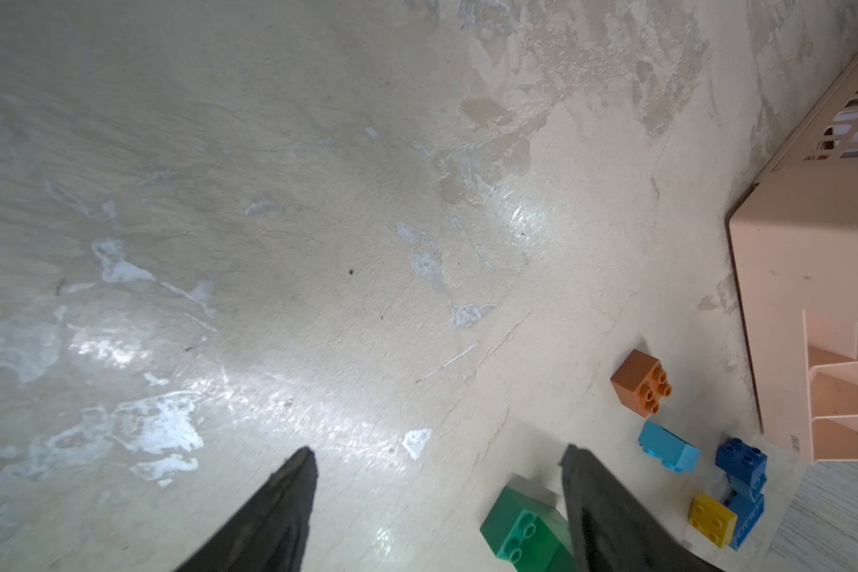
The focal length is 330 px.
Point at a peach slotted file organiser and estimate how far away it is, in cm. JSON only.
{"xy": [832, 228], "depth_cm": 21.8}
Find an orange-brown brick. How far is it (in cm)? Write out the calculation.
Pixel: (641, 384)
Opposite edges: (626, 405), (659, 361)
Span in pixels = sqrt((659 - 626)^2 + (405 - 361)^2) = 55 px
Actual span: about 3.8 cm
Depth = focal length * actual span / span in pixels = 330 * 3.8 / 55 = 22.8 cm
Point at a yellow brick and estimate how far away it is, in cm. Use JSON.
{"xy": [713, 519], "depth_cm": 33.7}
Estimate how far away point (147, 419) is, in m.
0.12
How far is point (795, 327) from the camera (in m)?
0.27
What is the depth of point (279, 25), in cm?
11.4
